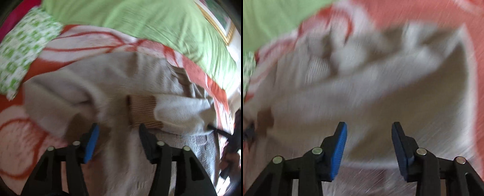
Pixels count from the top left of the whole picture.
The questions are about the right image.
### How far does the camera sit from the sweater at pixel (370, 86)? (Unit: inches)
The camera is 8.3 in from the sweater at pixel (370, 86).

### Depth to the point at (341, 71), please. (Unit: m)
The camera is 0.242 m from the point at (341, 71).

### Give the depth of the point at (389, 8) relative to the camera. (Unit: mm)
276 mm, roughly.

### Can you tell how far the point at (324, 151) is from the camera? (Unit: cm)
The point at (324, 151) sits about 8.3 cm away.

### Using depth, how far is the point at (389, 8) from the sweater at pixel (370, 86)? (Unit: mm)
Best guess: 217 mm.

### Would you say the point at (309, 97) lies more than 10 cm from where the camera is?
yes

